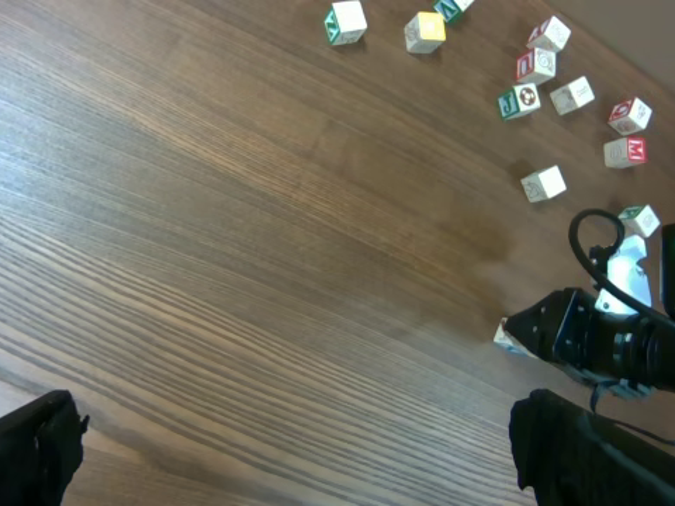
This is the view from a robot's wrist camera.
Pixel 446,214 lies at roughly 0.51 m from the camera.
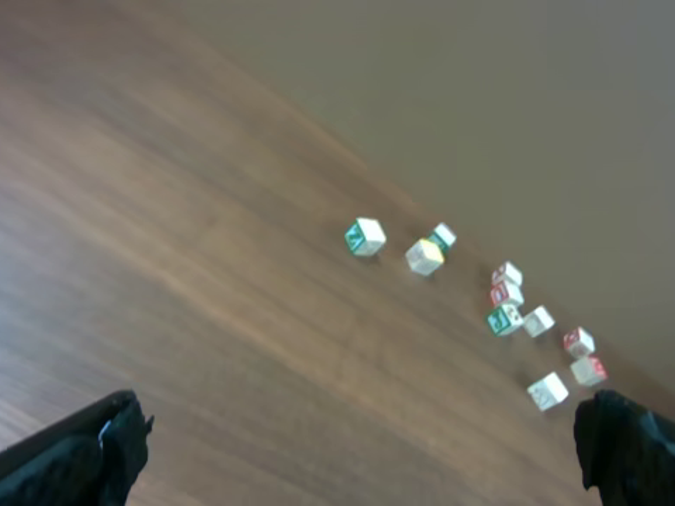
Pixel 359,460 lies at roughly 0.34 m from the camera.
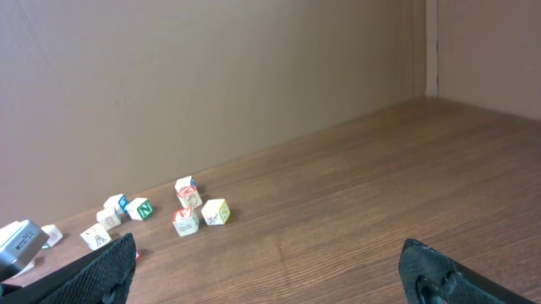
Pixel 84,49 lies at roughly 0.50 m from the camera.
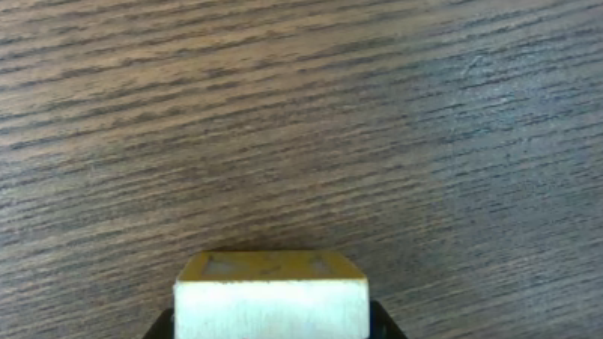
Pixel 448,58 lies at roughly 0.11 m from the camera.
